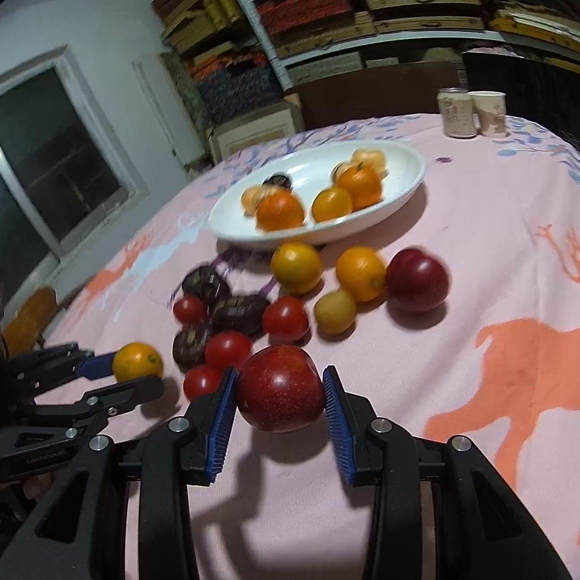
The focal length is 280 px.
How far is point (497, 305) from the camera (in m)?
0.129
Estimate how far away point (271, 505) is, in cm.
10.9
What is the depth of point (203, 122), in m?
1.477
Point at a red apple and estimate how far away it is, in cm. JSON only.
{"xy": [279, 387], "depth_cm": 9.9}
